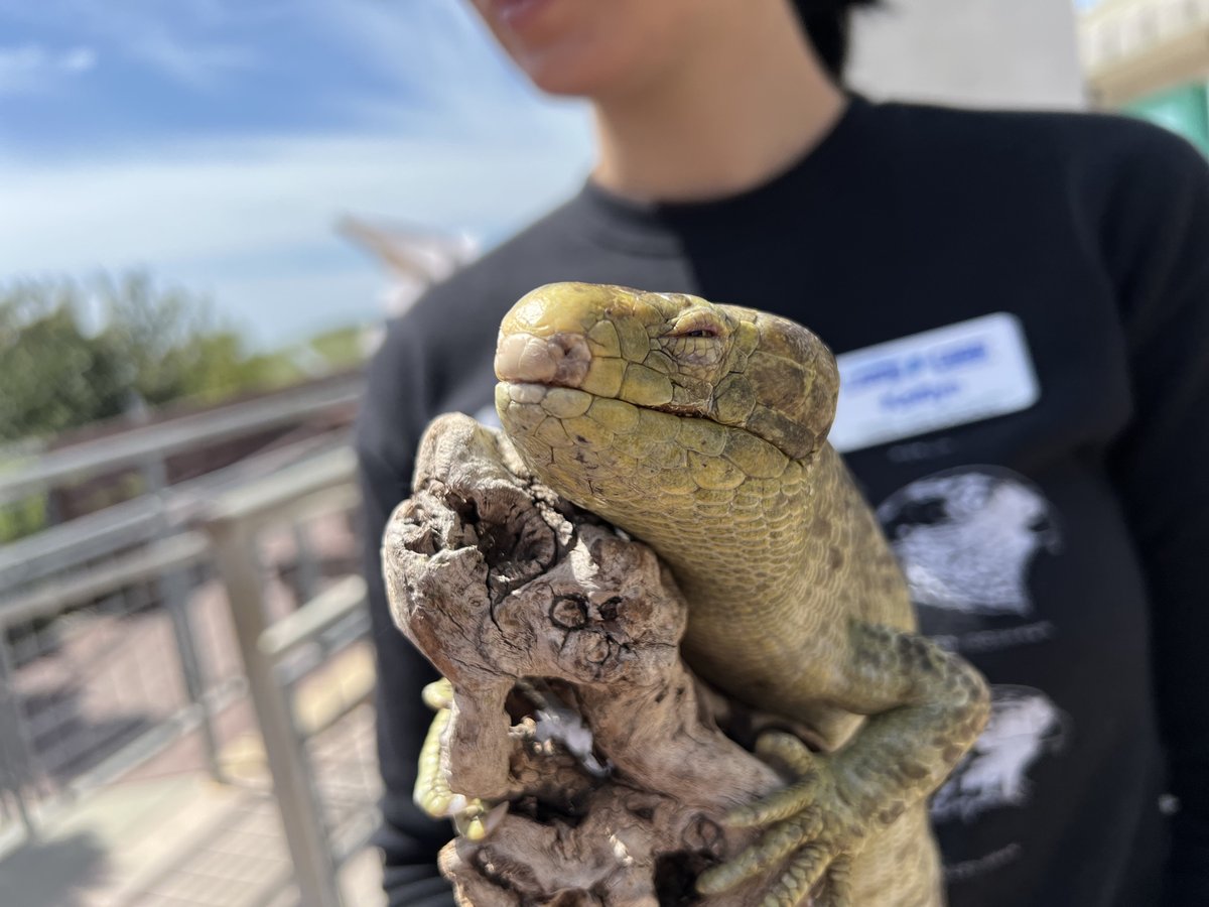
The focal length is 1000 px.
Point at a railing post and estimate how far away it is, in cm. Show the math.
Location: (181, 615)
Opposite edges: (141, 404), (214, 778)
Size in the image = √((214 - 141)² + (778 - 404)²) = 381 px
True size ≈ 95.0 cm
Depth = focal length × true size / size in the image = 1000 × 95.0 / 381 = 249.3 cm
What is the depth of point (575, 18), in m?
1.089
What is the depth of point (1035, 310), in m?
1.087
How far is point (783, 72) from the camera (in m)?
1.242
